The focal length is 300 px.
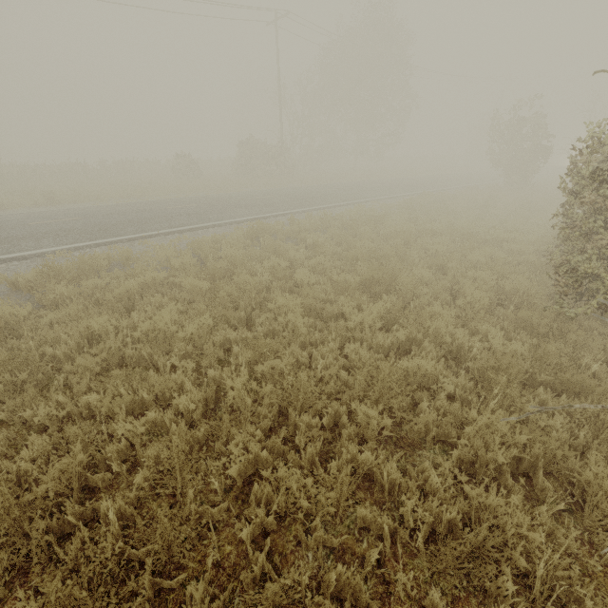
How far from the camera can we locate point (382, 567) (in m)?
2.68

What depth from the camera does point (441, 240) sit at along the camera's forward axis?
10.4 meters

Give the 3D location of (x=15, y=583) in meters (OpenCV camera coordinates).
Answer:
(-2.42, 2.34, 2.55)

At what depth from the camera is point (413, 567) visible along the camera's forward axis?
2.68 m

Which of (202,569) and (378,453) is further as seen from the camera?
(378,453)

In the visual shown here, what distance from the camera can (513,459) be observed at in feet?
11.3

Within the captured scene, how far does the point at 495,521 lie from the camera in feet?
8.32

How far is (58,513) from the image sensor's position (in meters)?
2.77

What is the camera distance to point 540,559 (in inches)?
99.8

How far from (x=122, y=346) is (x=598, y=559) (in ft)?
20.6

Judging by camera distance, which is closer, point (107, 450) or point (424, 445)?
point (107, 450)

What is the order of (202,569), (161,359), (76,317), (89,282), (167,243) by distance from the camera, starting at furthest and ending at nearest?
1. (167,243)
2. (89,282)
3. (76,317)
4. (161,359)
5. (202,569)

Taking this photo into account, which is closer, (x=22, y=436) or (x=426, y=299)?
(x=22, y=436)

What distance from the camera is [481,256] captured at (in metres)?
8.45

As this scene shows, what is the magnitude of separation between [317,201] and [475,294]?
40.8ft

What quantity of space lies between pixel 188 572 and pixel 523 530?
2759mm

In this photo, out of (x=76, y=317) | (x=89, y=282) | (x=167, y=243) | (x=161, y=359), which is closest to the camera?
(x=161, y=359)

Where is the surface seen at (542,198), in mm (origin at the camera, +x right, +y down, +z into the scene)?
(14442, -6403, 18375)

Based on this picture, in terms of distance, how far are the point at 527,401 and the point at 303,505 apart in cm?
347

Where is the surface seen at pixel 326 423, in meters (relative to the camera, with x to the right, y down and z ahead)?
(0.28, 1.51, 3.84)

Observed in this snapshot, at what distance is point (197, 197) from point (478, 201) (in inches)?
637
